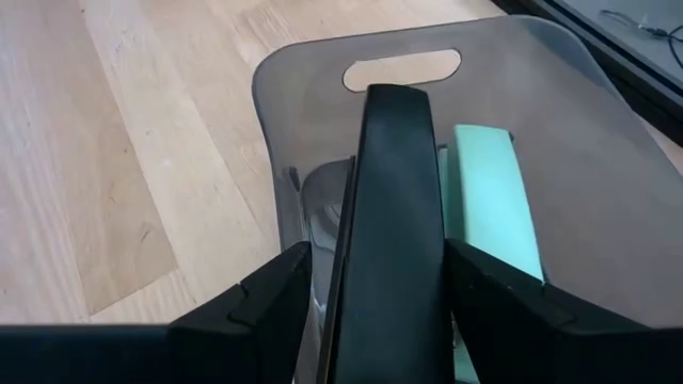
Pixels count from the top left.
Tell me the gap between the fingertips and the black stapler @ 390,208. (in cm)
1.6 centimetres
